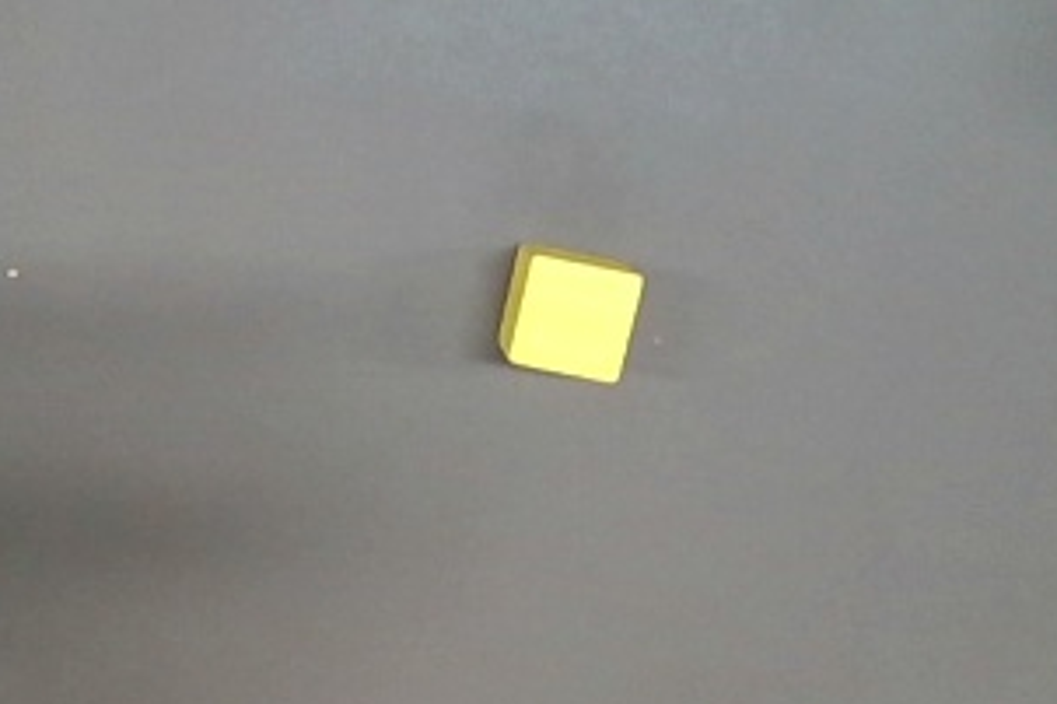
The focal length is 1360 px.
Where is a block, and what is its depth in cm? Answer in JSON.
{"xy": [572, 302], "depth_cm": 58.8}
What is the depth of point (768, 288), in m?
0.63
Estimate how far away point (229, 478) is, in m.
0.66
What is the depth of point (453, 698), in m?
0.69
